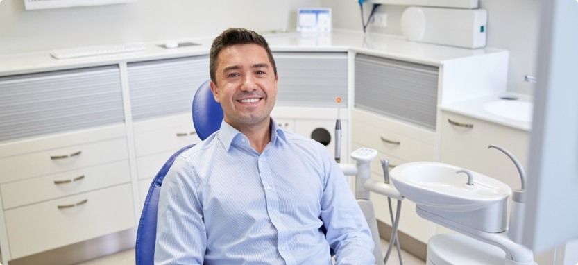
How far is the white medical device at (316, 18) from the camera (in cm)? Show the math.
Opposite edges: (296, 20), (331, 20)
Real span ≈ 21.9 cm
Span in the image = 331 - 296 = 35 px
Focal length ≈ 620 px
Distance = focal length · real span / span in the image = 620 · 21.9 / 35 = 387.9 cm
